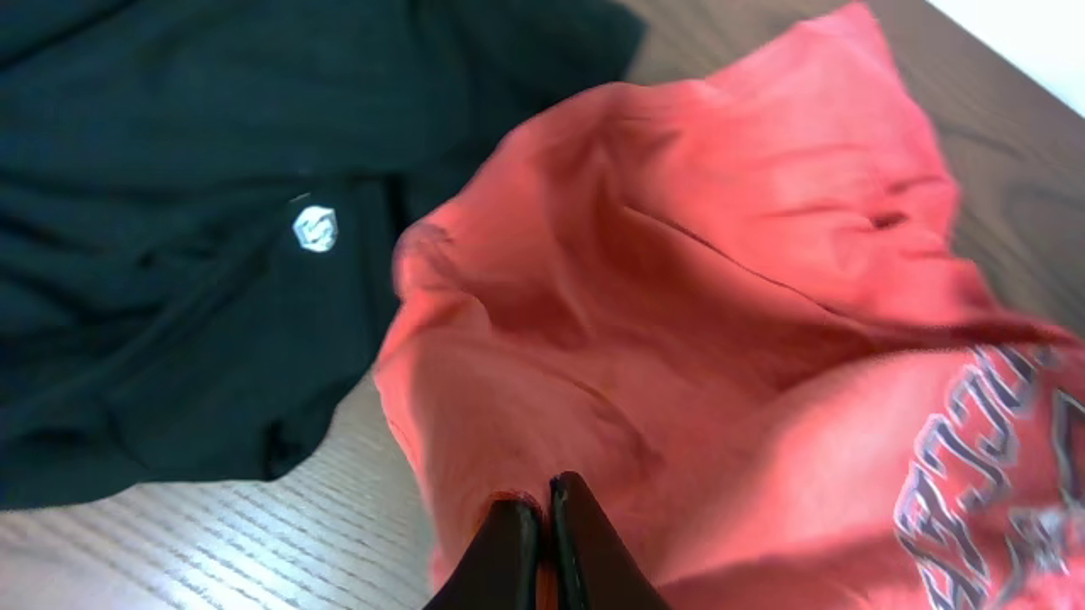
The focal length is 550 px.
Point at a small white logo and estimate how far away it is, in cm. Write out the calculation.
Location: (314, 226)
Opposite edges: (315, 205), (315, 251)
Span in the image = 251 − 205 = 46 px
Physical span ≈ 2.0 cm
Distance from the camera = focal length × physical span / span in the image = 550 × 2.0 / 46 = 23.9 cm
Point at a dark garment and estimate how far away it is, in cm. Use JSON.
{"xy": [209, 116], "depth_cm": 25.5}
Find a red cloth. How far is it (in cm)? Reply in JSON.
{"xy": [699, 327], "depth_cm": 28.4}
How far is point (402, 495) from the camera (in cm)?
25.6
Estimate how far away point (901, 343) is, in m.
0.310
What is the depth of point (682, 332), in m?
0.281
